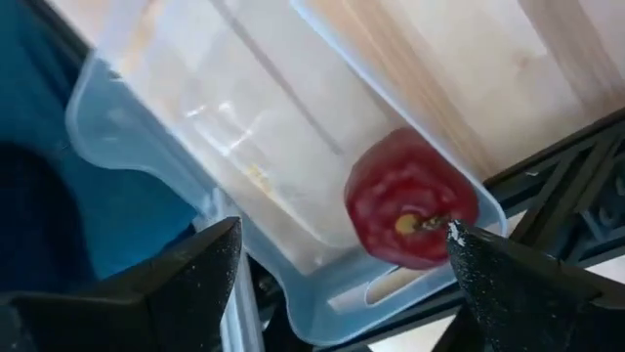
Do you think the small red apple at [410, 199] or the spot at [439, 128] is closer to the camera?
The small red apple at [410, 199]
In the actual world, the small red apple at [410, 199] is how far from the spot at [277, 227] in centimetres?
15.2 cm
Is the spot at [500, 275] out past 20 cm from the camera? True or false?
False
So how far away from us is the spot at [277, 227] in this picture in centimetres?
26.5 cm
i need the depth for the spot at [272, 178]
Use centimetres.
24.7 cm
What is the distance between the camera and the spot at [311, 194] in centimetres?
24.3 cm
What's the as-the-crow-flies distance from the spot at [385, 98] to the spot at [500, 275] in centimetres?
14.0 cm
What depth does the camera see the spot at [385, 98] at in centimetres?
19.8 cm
